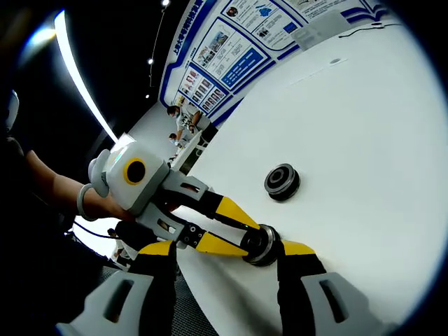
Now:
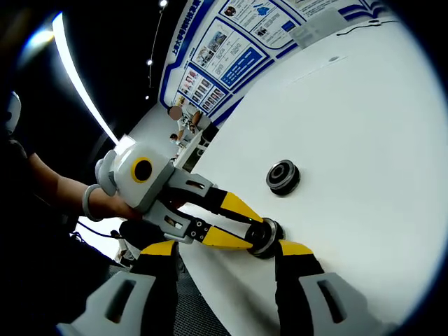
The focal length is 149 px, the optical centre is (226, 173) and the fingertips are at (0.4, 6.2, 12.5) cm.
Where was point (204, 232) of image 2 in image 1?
[197, 238]
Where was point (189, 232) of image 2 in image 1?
[182, 237]
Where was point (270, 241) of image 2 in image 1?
[267, 249]
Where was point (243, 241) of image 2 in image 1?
[239, 248]
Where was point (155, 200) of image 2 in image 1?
[148, 202]
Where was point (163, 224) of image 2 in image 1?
[156, 227]
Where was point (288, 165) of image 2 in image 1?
[287, 169]
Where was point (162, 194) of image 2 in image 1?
[156, 196]
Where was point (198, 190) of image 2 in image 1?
[193, 194]
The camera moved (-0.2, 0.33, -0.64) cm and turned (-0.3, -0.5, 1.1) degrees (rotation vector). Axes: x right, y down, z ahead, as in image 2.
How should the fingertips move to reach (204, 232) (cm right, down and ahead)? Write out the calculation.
In image 1: (197, 238)
Lens distortion: small
With the camera's turn undone = (197, 238) rotated by (0.3, 0.5, -1.1) degrees = (200, 237)
Shift in y = 237 − 232 = 5 px, too small to triangulate
Estimated depth ≈ 14.0 cm
Right of the camera ≈ -2.3 cm
Down from the camera ≈ 6.0 cm
Offset = (right, down, depth) − fingertips = (-2.3, 6.0, 14.0) − (0.4, 6.2, 12.5) = (-2.7, -0.2, 1.5) cm
Between the fingers? maybe
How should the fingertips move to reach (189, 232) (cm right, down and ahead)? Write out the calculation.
In image 1: (182, 237)
Lens distortion: small
With the camera's turn undone = (182, 237) rotated by (0.3, 0.5, -1.1) degrees = (185, 237)
Shift in y = 237 − 232 = 5 px, too small to triangulate
Estimated depth ≈ 14.2 cm
Right of the camera ≈ -3.9 cm
Down from the camera ≈ 6.1 cm
Offset = (right, down, depth) − fingertips = (-3.9, 6.1, 14.2) − (0.4, 6.2, 12.5) = (-4.3, -0.1, 1.7) cm
Between the fingers? no
